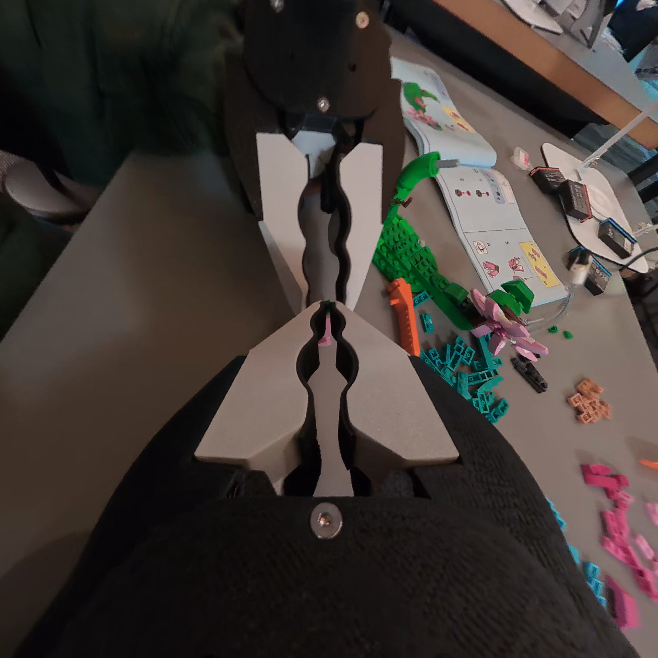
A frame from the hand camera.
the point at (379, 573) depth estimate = 4.4cm
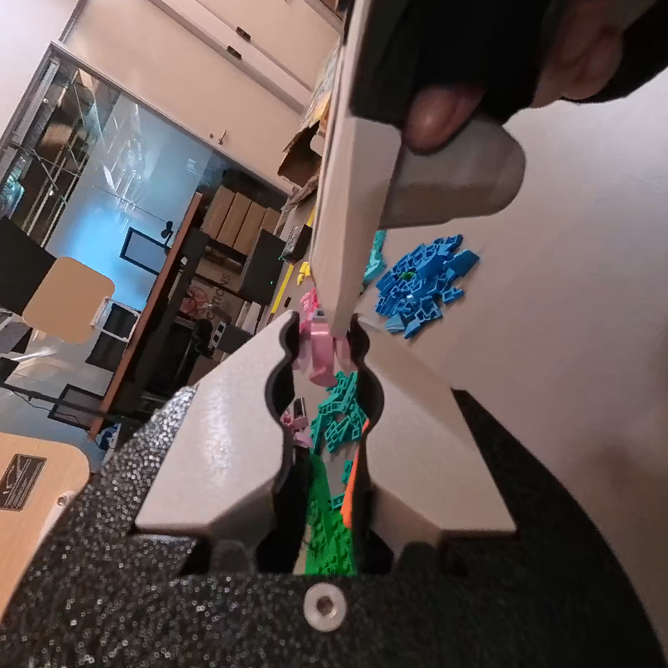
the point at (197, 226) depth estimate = 184.0cm
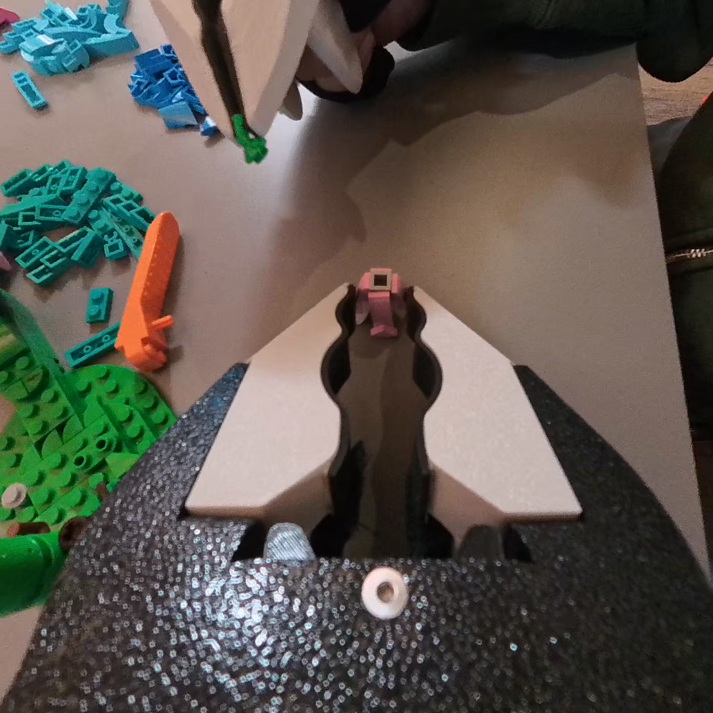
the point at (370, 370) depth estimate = 15.6cm
